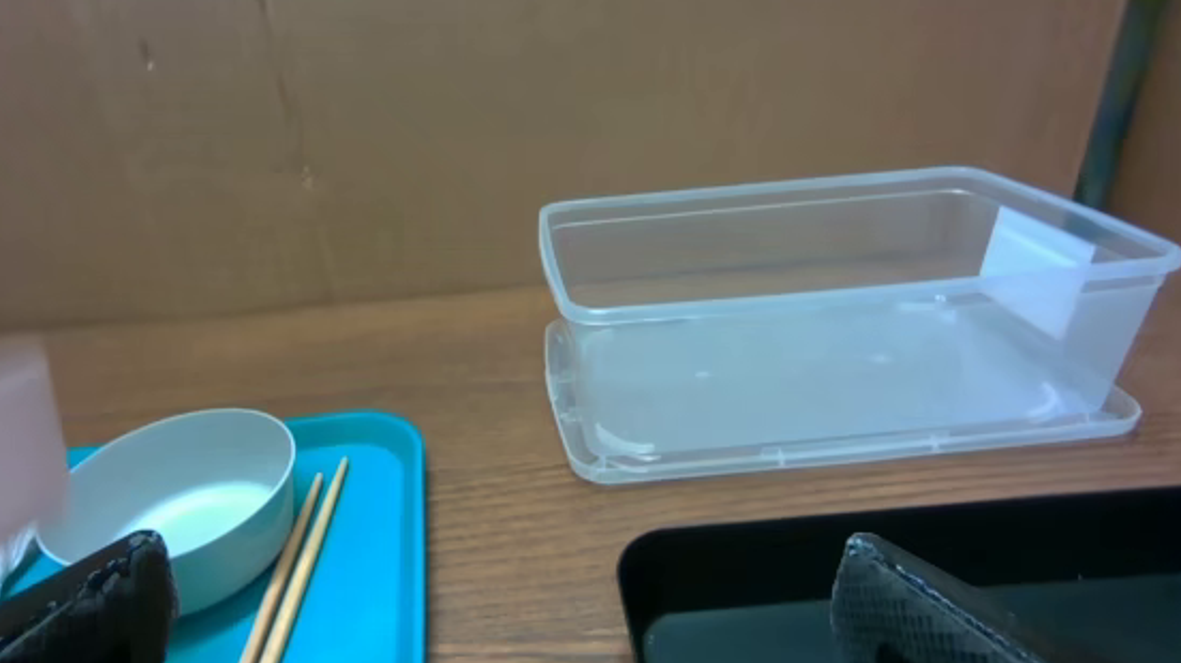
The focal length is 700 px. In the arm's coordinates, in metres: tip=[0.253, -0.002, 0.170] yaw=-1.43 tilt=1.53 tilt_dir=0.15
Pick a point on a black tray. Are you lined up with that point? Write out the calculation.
Black tray: pixel (1079, 557)
Where the gripper would land, going straight down: below the image
Gap right in the image ~ 0.232 m
Gap up in the image ~ 0.150 m
Image right, in the arm's axes = (cos(yaw), sin(yaw)) = (cos(-1.43), sin(-1.43)) = (0.140, -0.990)
Image up, in the arm's axes = (-sin(yaw), cos(yaw)) = (0.990, 0.140)
Move = gap right * image right + gap up * image up = 0.232 * (0.140, -0.990) + 0.150 * (0.990, 0.140) = (0.181, -0.209) m
Target = tip + move = (0.253, -0.002) + (0.181, -0.209) = (0.434, -0.211) m
Distance to move = sqrt(0.181**2 + (-0.209)**2) = 0.276 m
Lined up (within 0.02 m)? 0.276 >= 0.02, so no
